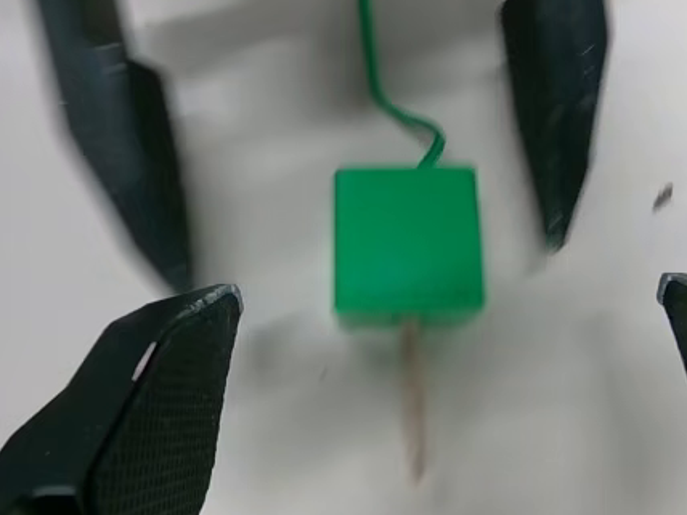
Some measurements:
Of the point at (39,417) and the point at (447,475), nearest the camera position is the point at (39,417).
Of the point at (246,148) and the point at (211,318), nearest the camera position is the point at (211,318).
Of the point at (307,332) and the point at (605,32), nearest the camera position is the point at (605,32).
The estimated depth of the point at (589,23) from the camera is 11.5 cm.
